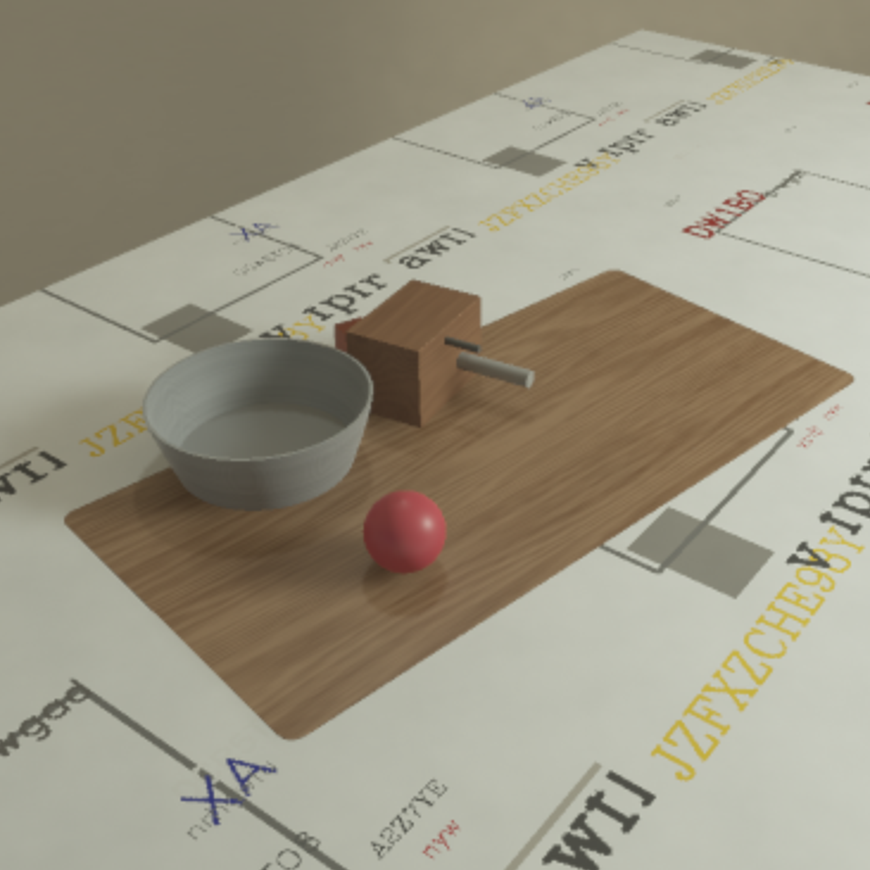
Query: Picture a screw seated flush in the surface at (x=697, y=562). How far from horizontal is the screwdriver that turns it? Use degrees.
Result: 90°
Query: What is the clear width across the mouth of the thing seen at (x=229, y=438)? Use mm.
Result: 126mm
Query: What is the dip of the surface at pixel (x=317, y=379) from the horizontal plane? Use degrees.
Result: 73°
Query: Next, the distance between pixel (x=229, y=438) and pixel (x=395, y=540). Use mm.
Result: 170mm
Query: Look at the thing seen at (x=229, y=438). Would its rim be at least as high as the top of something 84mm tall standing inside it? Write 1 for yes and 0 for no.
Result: 0
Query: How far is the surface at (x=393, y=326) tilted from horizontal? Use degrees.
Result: 0°
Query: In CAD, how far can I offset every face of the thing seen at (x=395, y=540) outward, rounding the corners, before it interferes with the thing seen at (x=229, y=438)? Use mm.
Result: 47mm
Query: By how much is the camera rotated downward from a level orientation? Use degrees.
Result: 35°
